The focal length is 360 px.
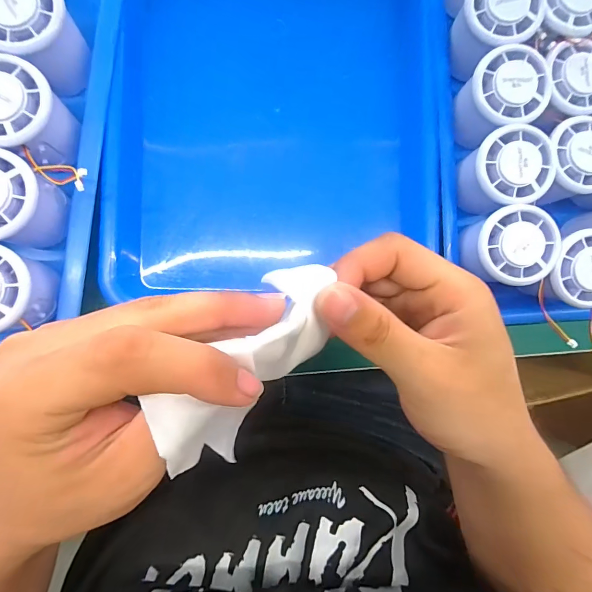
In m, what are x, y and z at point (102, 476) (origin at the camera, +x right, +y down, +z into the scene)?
(-0.069, 0.065, 0.129)

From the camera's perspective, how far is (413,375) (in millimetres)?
157

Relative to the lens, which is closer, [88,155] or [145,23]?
[88,155]

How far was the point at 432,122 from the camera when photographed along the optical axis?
283 mm

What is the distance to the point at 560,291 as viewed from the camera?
0.26m

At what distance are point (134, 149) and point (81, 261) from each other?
92 mm

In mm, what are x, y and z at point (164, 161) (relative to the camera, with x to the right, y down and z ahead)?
(-105, -108, 288)

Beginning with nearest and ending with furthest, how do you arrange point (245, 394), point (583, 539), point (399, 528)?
point (245, 394) < point (583, 539) < point (399, 528)

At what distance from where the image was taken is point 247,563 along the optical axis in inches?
10.13

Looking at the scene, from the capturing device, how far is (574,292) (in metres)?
0.26

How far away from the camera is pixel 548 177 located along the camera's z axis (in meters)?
0.26

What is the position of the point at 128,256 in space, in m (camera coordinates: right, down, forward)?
(-0.124, -0.029, 0.266)

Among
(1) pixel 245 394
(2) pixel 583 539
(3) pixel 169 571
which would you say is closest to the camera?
(1) pixel 245 394

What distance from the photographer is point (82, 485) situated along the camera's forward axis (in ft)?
0.42

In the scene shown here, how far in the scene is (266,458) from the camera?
307 millimetres

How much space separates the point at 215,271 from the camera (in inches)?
11.34

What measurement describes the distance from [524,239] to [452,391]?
15.6 centimetres

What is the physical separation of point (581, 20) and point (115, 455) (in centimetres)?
39.9

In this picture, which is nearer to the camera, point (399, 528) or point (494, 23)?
point (494, 23)

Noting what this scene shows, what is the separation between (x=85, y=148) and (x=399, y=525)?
36.9 cm

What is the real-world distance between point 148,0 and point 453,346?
0.33 m

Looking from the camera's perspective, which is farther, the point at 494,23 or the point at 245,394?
the point at 494,23

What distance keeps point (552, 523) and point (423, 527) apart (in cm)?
10.7
